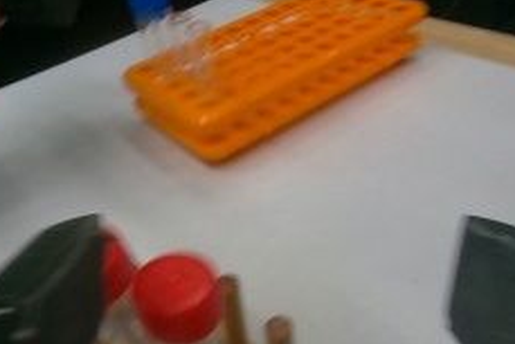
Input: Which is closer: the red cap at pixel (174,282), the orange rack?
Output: red cap
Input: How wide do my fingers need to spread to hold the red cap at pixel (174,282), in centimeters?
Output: 1.9
